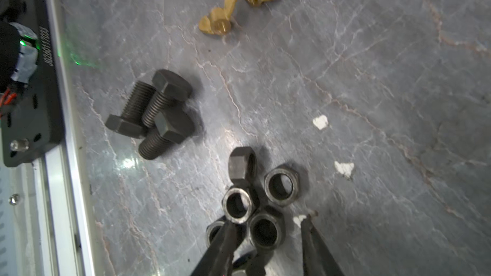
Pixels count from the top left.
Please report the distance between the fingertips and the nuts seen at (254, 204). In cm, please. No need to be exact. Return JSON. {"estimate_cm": 2}
